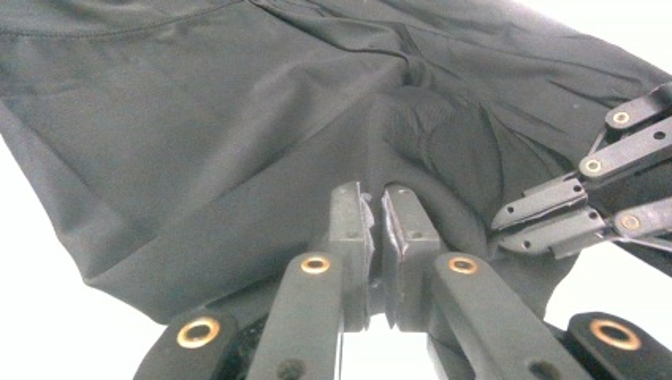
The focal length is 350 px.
Prompt: Depth reading at the surface at column 553, row 57 (inches)? Reply in plain English.
Response: The estimated depth of the surface at column 553, row 57 from the camera is 10.5 inches.

Prompt: Depth reading at the surface at column 591, row 165 (inches)? Reply in plain English.
Response: The estimated depth of the surface at column 591, row 165 from the camera is 5.6 inches.

Prompt: Depth reading at the surface at column 130, row 192 (inches)? Reply in plain English.
Response: The estimated depth of the surface at column 130, row 192 from the camera is 6.2 inches.

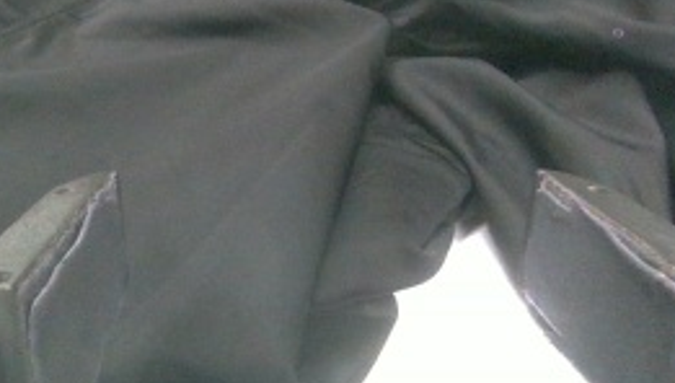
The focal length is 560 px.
Prompt: Depth reading at the surface at column 487, row 350 (inches)? Reply in plain English.
Response: The estimated depth of the surface at column 487, row 350 from the camera is 6.6 inches.

Prompt: Depth reading at the surface at column 89, row 53 (inches)? Reply in plain English.
Response: The estimated depth of the surface at column 89, row 53 from the camera is 8.2 inches.

Prompt: Depth reading at the surface at column 495, row 288 (inches)? Reply in plain English.
Response: The estimated depth of the surface at column 495, row 288 from the camera is 7.1 inches.

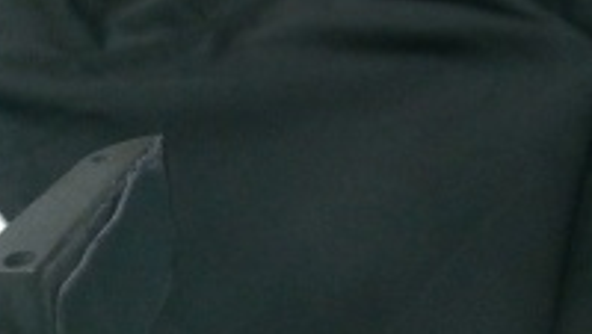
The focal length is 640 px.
Prompt: Depth reading at the surface at column 344, row 276 (inches)? Reply in plain English.
Response: The estimated depth of the surface at column 344, row 276 from the camera is 7.3 inches.

Prompt: Depth reading at the surface at column 125, row 99 (inches)? Reply in plain English.
Response: The estimated depth of the surface at column 125, row 99 from the camera is 8.8 inches.

Prompt: Depth reading at the surface at column 472, row 146 (inches)? Reply in plain English.
Response: The estimated depth of the surface at column 472, row 146 from the camera is 8.2 inches.

